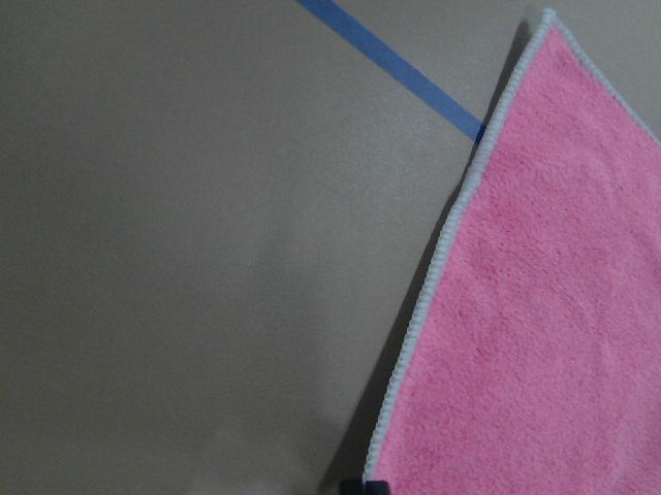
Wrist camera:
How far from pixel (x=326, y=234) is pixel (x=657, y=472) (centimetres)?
21.9 cm.
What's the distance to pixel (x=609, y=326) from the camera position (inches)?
9.3 in.
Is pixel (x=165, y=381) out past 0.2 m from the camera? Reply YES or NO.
NO.
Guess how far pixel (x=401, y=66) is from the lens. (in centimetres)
19.5 cm.
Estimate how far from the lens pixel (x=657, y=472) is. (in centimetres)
24.4 cm.
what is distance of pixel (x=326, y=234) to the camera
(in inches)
6.9 in.
